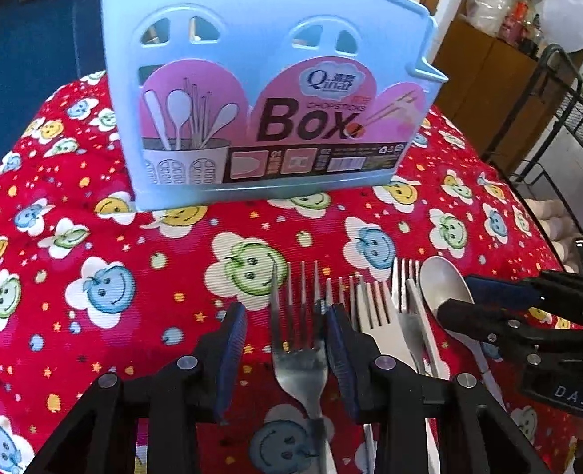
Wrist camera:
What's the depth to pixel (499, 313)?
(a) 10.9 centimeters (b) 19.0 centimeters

a

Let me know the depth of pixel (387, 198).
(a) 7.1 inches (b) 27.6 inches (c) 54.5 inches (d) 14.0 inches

a

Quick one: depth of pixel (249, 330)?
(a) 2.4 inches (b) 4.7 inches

b

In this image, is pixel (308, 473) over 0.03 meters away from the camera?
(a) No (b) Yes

b

